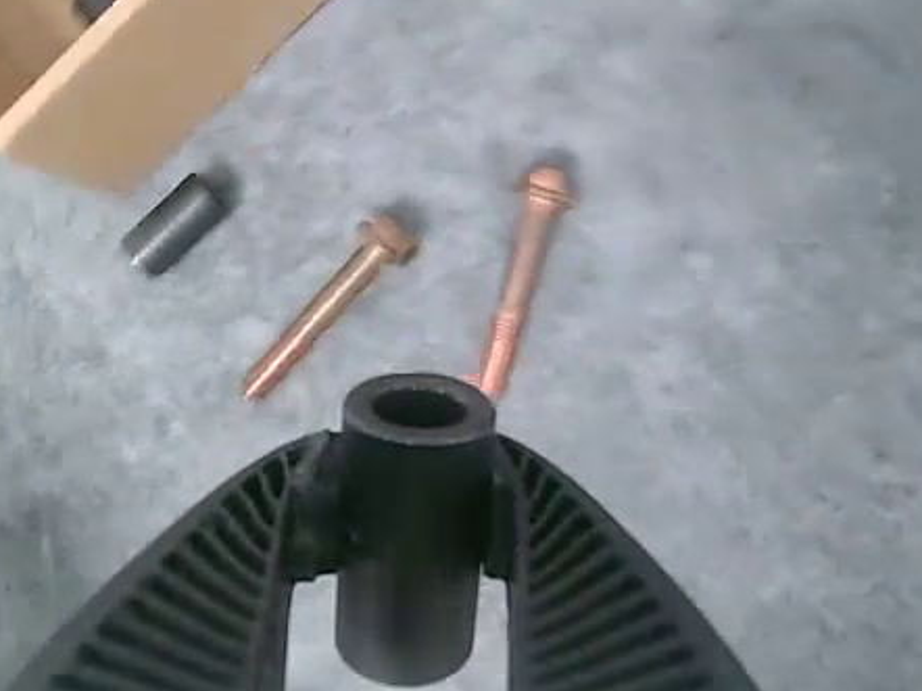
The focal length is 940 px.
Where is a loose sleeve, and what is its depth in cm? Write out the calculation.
Pixel: (176, 224)
Endpoints: (134, 263), (220, 183)
Size in the image = √((220 − 134)² + (263 − 183)²) = 117 px
Real size ≈ 3.9 cm
Depth = focal length × real size ÷ size in the image = 940 × 3.9 ÷ 117 = 31.3 cm
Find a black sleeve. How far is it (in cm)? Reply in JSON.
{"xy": [411, 556], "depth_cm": 11.9}
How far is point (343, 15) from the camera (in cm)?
32.2
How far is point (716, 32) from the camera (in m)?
0.293
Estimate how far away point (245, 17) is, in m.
0.299
